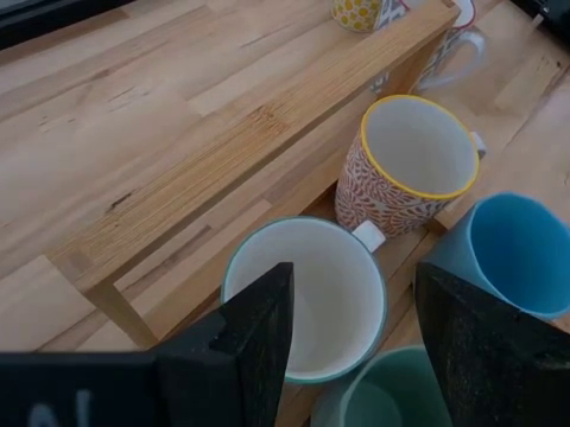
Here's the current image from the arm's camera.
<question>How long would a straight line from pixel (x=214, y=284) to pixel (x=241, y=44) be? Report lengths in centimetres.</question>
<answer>approx. 26.2 centimetres</answer>
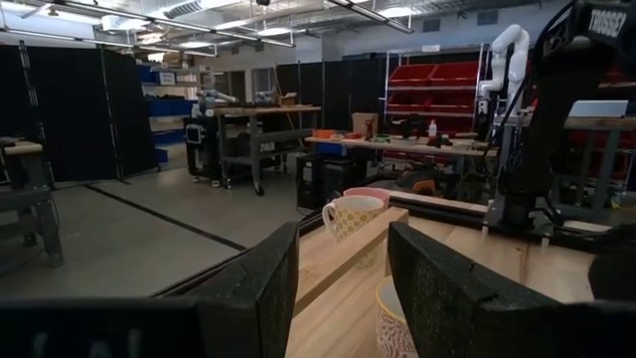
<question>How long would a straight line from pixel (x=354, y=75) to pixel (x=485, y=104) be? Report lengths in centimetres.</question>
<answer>approx. 211.9 centimetres</answer>
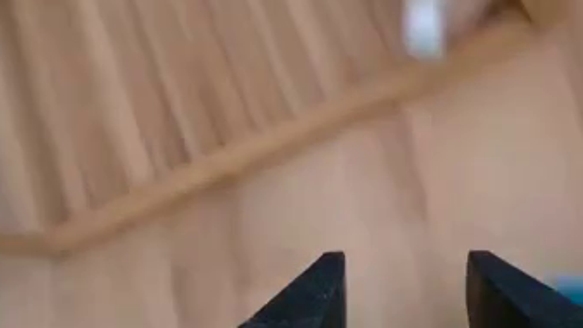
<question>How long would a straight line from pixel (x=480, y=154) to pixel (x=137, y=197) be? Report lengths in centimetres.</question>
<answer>approx. 23.5 centimetres</answer>
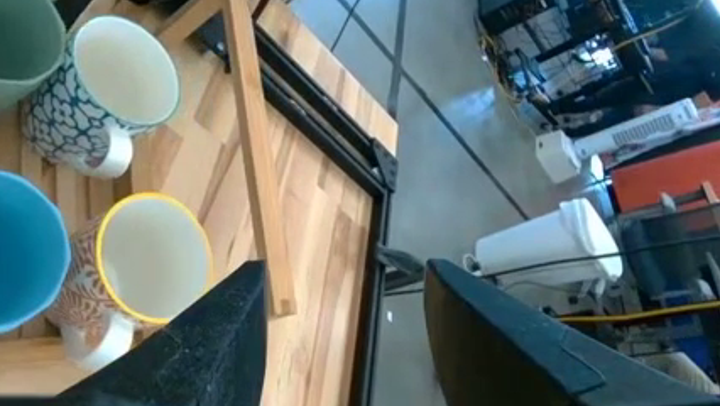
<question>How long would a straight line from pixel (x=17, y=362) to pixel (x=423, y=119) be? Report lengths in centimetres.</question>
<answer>approx. 317.8 centimetres</answer>
